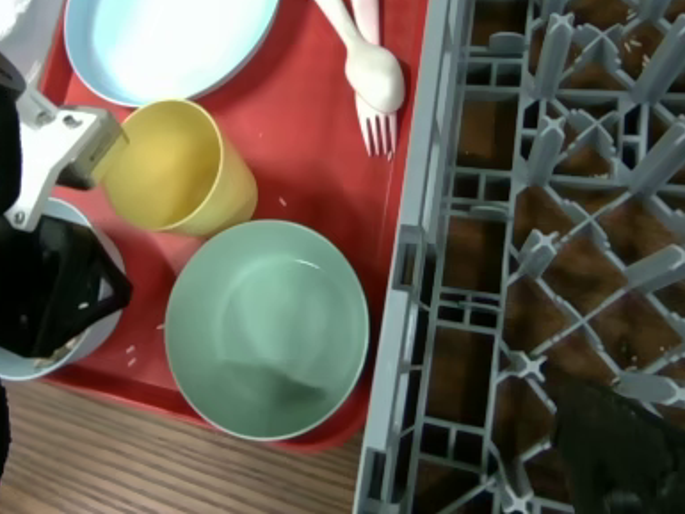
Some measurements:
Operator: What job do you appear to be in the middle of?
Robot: Handling dishes beside a rack
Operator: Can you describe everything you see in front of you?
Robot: I see a red tray on a wood-grain surface, holding a green bowl, a yellow cup, a pale blue dish, another light-coloured bowl, and a spoon and fork. To the right is a grey plastic rack with upright prongs. Part of my gripper is at the left edge, close to the yellow cup.
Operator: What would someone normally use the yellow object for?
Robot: It is a cup, normally used for holding drinks.
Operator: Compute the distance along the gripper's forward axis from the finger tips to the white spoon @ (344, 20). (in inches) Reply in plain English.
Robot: Approximately 13.4 in.
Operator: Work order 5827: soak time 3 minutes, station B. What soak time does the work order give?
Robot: 3 minutes
